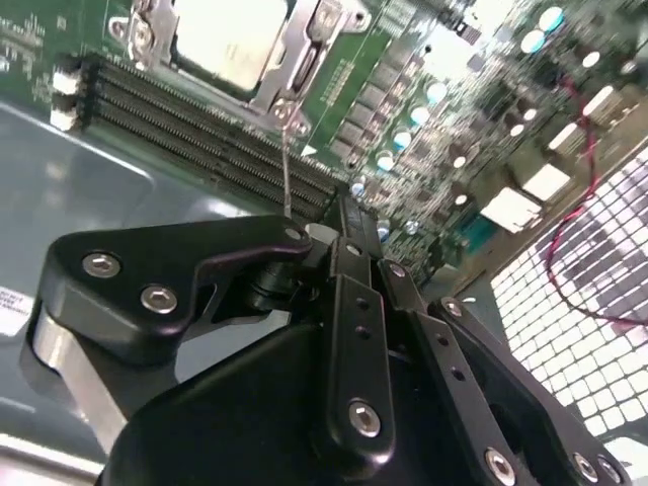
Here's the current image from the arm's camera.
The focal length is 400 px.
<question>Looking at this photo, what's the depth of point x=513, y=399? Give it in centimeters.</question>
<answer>Approximately 9.7 cm.</answer>
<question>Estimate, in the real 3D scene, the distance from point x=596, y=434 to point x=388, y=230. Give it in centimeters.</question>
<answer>Approximately 13.4 cm.</answer>
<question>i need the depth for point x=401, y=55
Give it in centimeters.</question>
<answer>Approximately 17.2 cm.</answer>
